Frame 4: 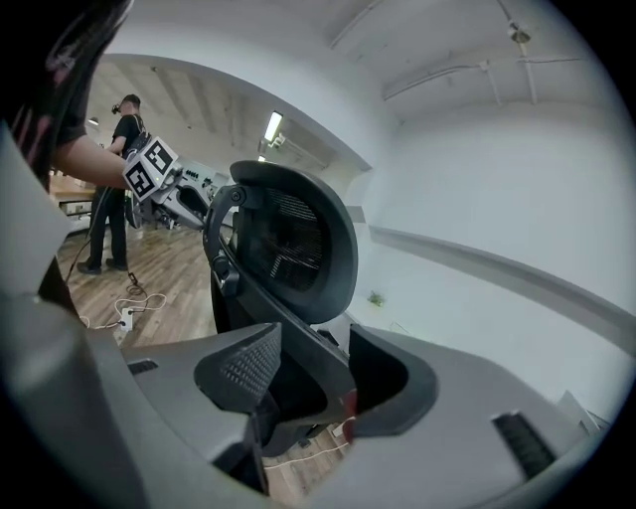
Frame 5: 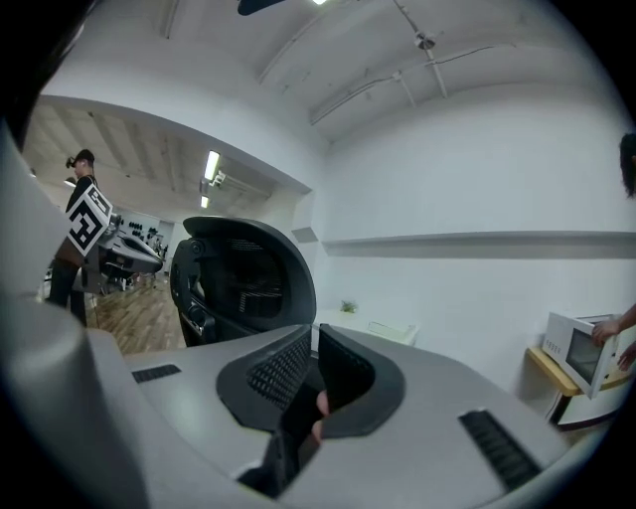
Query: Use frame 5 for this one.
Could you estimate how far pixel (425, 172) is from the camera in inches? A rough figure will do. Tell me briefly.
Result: Looks like 42 inches.
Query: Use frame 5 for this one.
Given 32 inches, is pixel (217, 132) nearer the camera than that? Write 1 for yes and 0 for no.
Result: 0
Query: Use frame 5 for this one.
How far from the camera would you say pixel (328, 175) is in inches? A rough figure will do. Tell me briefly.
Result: Approximately 79 inches.
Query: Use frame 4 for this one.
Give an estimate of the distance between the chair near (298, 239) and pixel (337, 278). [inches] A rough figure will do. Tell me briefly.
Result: I'd say 3 inches.
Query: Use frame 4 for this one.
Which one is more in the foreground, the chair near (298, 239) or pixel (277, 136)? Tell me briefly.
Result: The chair near (298, 239), by the look of it.
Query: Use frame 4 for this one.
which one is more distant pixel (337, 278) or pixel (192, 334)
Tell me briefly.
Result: Farther: pixel (192, 334)
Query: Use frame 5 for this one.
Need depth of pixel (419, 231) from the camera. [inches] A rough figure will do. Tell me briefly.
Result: Around 41 inches.
